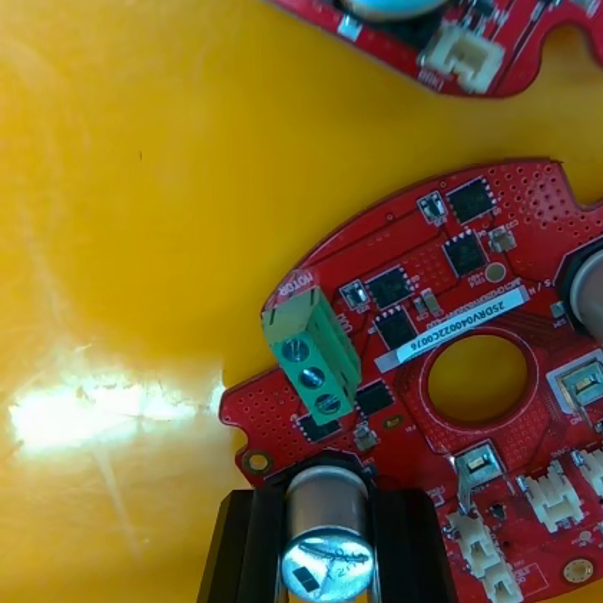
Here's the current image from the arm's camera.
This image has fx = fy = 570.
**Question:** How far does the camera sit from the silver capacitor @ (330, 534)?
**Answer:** 0.090 metres

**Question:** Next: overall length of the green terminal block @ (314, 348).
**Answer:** 0.020 metres

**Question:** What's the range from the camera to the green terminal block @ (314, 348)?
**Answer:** 0.086 metres

